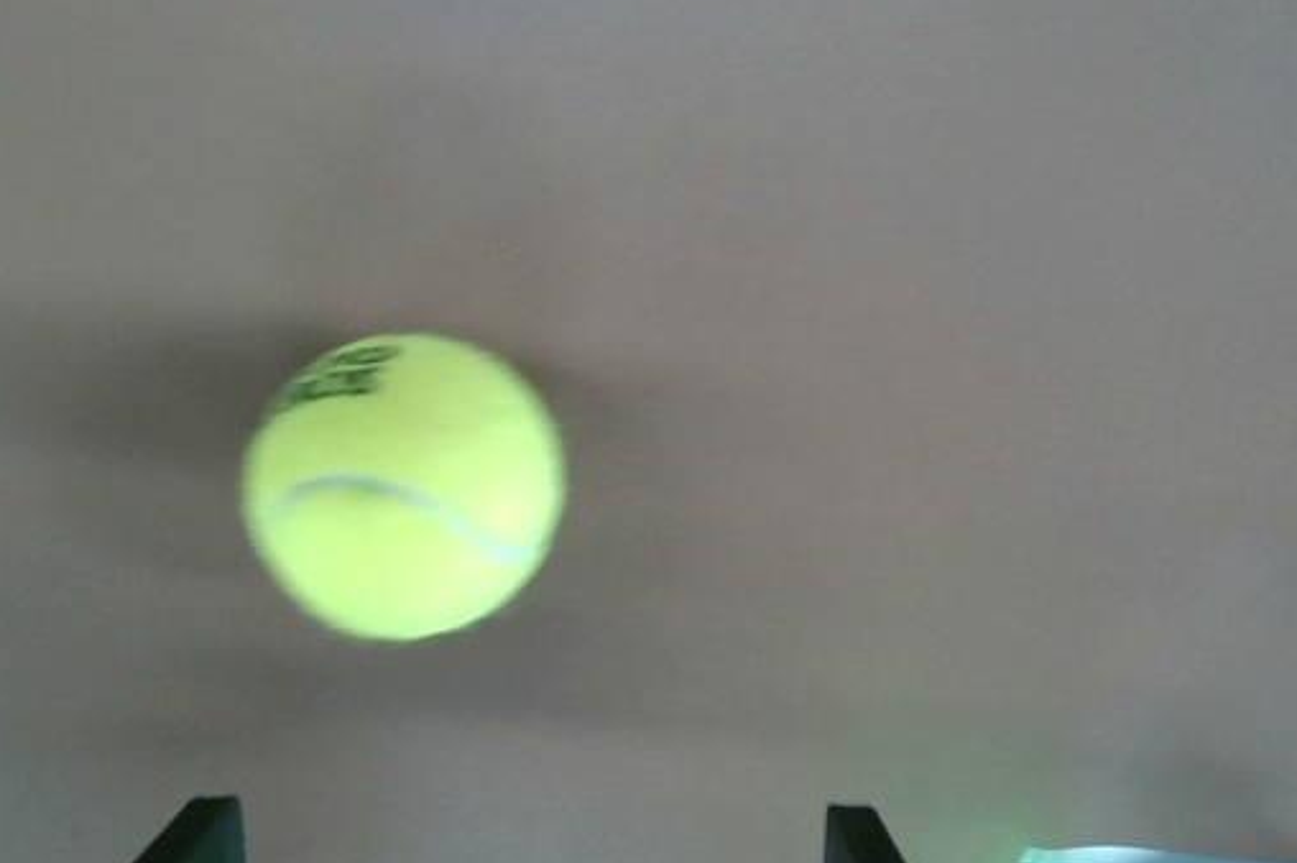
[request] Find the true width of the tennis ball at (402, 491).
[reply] Somewhere near 6.8 cm.
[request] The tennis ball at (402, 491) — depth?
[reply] It's 19.2 cm away.
